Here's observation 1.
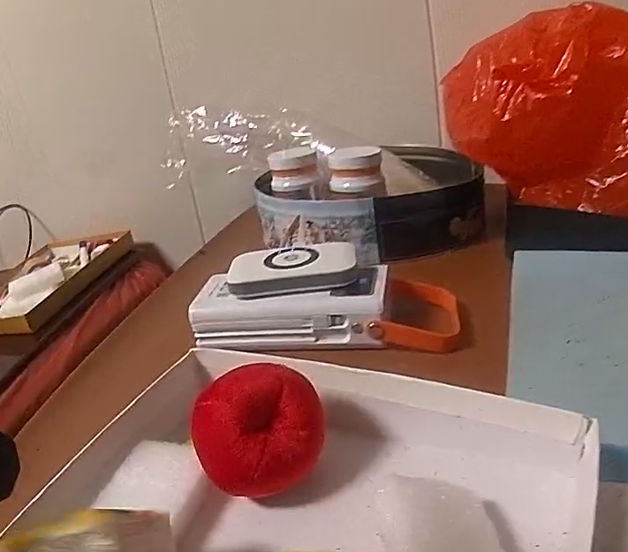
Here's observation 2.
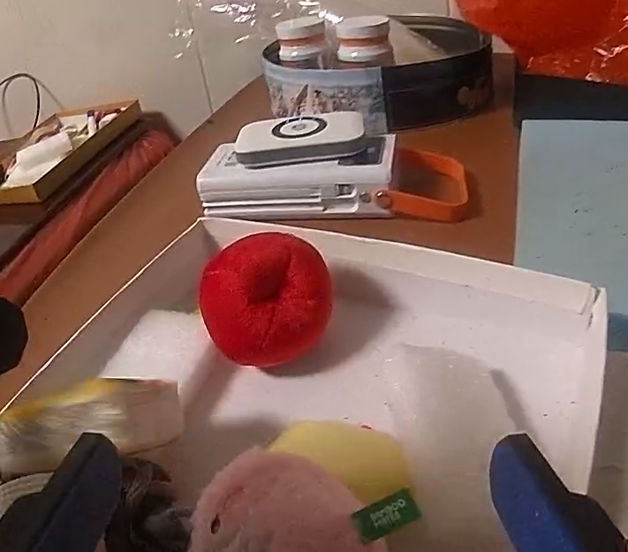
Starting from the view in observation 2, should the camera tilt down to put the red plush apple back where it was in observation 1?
No.

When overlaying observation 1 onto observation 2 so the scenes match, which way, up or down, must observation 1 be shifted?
Up.

